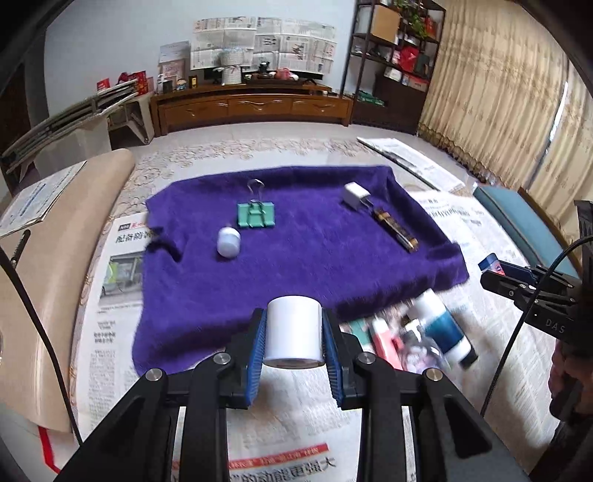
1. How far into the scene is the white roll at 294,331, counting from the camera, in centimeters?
9.5
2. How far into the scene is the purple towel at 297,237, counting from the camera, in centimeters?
25.9
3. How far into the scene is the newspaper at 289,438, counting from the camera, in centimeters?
13.1
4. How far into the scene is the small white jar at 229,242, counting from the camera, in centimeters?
21.7
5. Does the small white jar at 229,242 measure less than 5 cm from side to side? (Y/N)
Y
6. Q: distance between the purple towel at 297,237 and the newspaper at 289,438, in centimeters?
20.2
